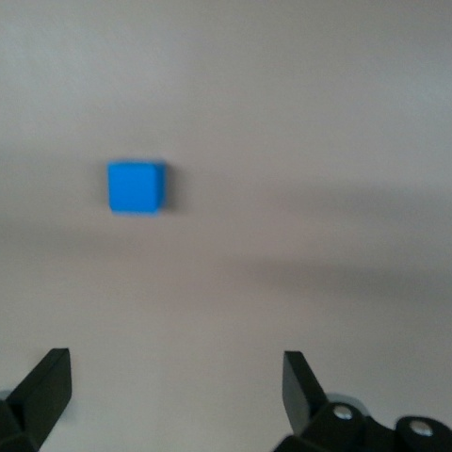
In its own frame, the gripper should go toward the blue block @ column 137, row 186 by 54 millimeters left and 76 millimeters up.
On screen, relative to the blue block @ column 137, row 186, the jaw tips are lower.
